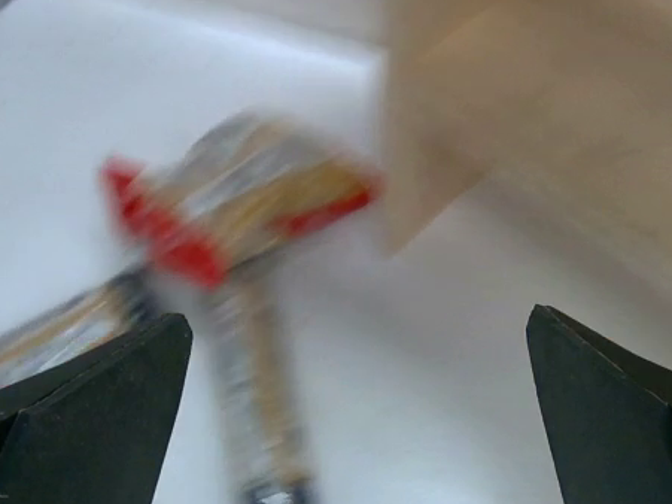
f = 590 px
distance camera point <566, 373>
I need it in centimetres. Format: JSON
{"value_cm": 11.7}
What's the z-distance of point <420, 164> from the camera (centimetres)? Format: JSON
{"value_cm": 49.7}
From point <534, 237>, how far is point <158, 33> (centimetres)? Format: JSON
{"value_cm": 50.0}
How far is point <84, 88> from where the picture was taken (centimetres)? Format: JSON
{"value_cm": 66.9}
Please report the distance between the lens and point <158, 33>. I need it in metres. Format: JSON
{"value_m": 0.715}
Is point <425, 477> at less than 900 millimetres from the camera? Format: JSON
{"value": true}
